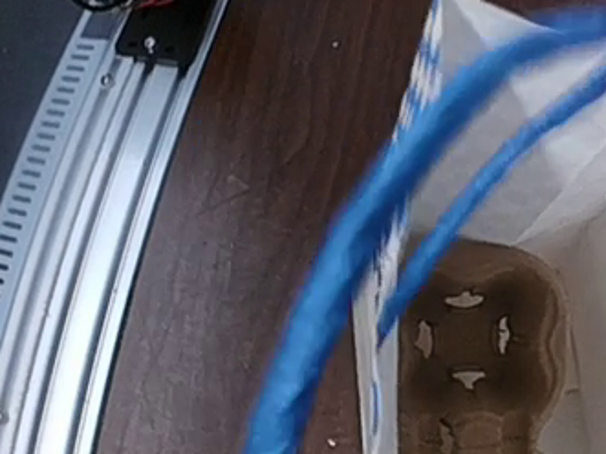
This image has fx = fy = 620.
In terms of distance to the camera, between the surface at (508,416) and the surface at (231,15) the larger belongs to the surface at (231,15).
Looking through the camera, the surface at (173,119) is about 47.7cm away.
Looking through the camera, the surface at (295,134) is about 47.0cm away.
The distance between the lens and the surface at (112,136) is 47.2cm.
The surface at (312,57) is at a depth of 49.5cm.
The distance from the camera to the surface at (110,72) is 49.4cm.
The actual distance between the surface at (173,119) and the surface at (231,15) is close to 11.1cm.
